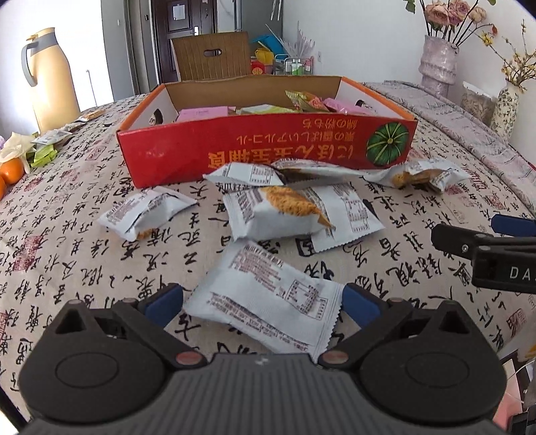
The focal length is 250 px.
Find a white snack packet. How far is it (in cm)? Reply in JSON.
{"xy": [270, 212], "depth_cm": 16.1}
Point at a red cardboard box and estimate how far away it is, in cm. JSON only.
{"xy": [168, 153], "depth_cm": 22.2}
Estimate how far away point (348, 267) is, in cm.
17.3
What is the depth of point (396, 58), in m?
0.860
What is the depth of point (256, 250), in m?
0.156
